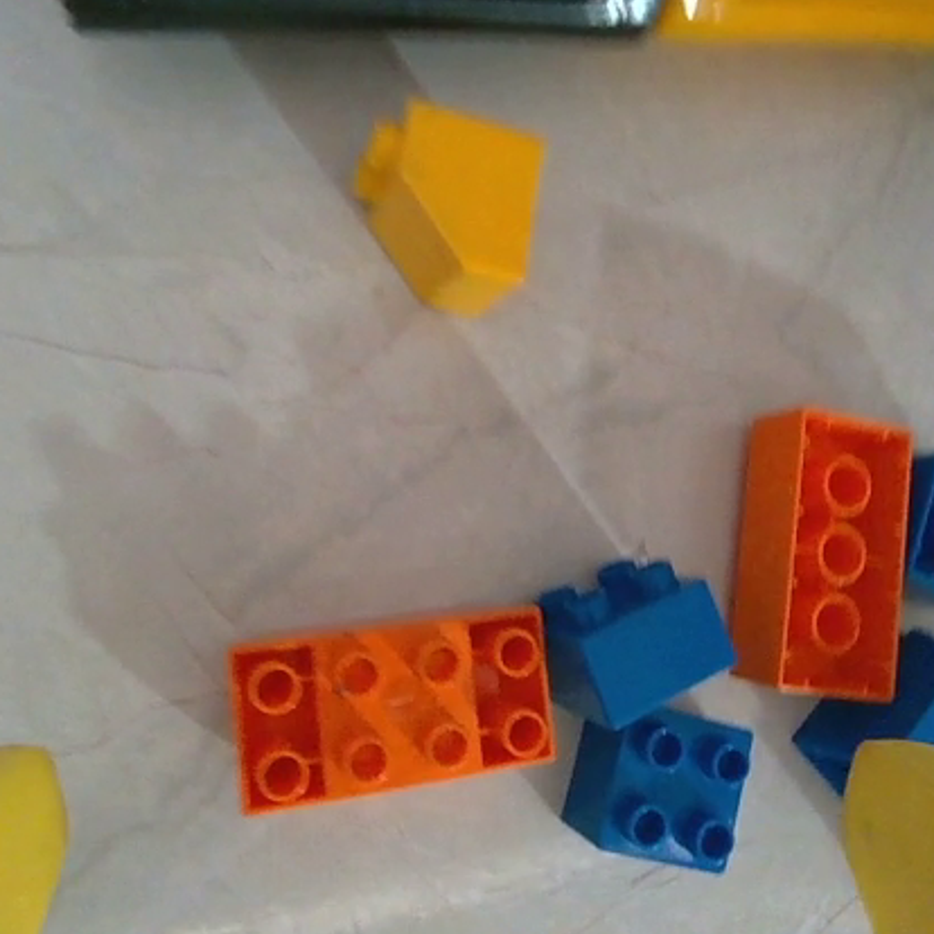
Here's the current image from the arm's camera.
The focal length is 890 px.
If image x increased to the left instead, would the x of the loose blue brick near [639, 639] minus the x of the orange brick near [393, 707] be negative or positive? -> Negative
A gripper sweeps horizontally across the image from the left edge to the right edge. Which does it pass first, the orange brick near [393, 707] or the loose blue brick near [639, 639]? -> The orange brick
